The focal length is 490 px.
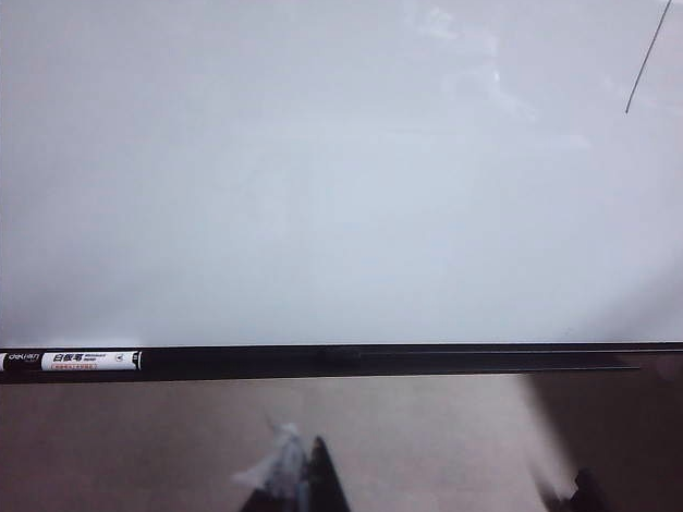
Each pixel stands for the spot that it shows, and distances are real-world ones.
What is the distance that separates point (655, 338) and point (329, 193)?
386 millimetres

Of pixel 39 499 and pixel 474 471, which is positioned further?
pixel 474 471

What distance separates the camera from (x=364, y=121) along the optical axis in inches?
13.98

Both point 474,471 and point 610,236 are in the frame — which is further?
point 474,471

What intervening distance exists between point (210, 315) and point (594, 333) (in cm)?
37.6

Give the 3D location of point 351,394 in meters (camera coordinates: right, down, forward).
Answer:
(0.020, 0.276, 0.982)

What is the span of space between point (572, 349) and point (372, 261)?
0.801 feet

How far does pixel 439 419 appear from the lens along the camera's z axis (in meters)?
1.051

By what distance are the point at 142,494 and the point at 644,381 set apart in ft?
3.381

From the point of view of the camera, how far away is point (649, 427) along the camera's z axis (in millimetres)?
1095

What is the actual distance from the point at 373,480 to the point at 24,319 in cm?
81.7

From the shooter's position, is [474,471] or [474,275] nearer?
[474,275]

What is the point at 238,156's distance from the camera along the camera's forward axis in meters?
0.356

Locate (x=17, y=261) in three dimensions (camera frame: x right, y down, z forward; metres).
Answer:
(-0.242, 0.005, 0.378)

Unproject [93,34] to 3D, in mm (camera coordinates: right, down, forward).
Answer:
(-150, -134, 305)

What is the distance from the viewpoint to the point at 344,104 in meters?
0.347

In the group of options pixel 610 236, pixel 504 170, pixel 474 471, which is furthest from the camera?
pixel 474 471

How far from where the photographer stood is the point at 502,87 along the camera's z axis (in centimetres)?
35.6

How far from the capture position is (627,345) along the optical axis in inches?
20.11

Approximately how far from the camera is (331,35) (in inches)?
12.70

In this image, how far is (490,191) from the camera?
39.9 centimetres

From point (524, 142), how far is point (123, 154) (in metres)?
0.294

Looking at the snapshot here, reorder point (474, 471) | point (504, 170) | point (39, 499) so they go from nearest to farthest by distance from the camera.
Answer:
1. point (504, 170)
2. point (39, 499)
3. point (474, 471)
